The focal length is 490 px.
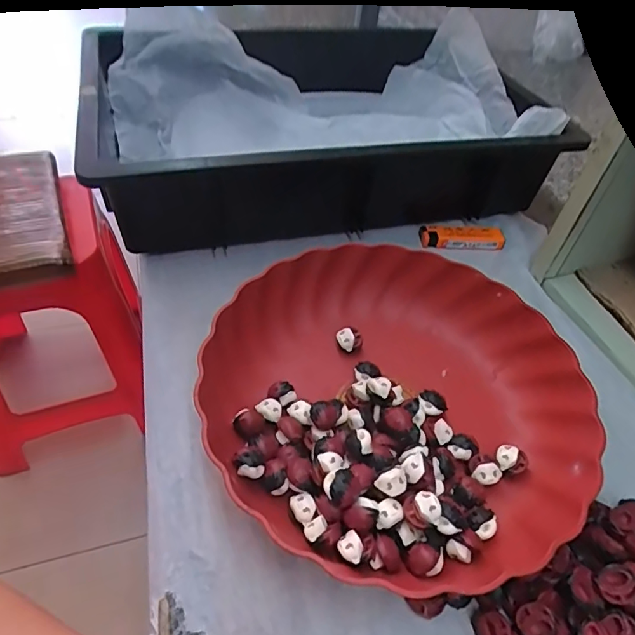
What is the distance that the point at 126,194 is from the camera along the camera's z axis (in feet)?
1.233

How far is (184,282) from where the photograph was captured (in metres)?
0.432

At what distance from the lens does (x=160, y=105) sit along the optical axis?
59.2cm

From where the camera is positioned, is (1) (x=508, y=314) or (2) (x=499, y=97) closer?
(1) (x=508, y=314)

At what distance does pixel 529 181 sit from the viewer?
0.503m

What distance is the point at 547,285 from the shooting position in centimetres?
45.4

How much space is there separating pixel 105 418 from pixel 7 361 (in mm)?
572

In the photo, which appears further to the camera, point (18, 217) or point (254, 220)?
point (18, 217)

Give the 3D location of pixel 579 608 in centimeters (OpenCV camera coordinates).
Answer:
(13.6, 15.1, 25.6)

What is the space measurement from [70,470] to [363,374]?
980mm

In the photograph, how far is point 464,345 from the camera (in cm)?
39.7

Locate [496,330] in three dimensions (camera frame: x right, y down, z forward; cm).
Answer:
(13.8, 1.0, 38.2)

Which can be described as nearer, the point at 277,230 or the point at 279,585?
the point at 279,585

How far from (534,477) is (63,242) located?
782 mm

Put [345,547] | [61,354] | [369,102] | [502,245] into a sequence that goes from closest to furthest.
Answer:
[345,547], [502,245], [369,102], [61,354]

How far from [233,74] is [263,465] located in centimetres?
52.7

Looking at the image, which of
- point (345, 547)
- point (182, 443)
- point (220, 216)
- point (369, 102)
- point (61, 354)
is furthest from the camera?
point (61, 354)

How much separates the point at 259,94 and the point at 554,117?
35.9 cm

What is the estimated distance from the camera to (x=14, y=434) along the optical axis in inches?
41.16

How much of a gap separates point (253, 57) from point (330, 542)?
1.899ft

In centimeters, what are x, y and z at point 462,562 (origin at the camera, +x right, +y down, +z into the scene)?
(8.0, 13.5, 27.2)

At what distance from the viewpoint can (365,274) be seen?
1.327 feet

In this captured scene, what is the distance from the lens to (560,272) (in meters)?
0.457
